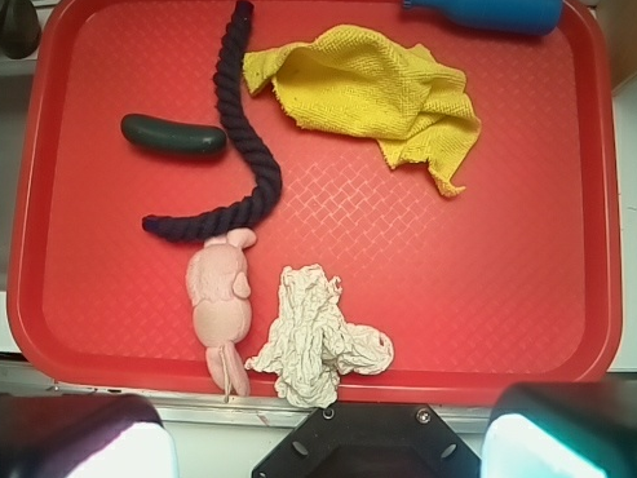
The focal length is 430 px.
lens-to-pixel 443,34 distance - 31.7 cm.
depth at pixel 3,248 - 29.7 cm.
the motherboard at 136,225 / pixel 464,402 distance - No motherboard in view.
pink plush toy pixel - 220,296
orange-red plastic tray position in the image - 527,304
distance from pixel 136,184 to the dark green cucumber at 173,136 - 4.6 cm.
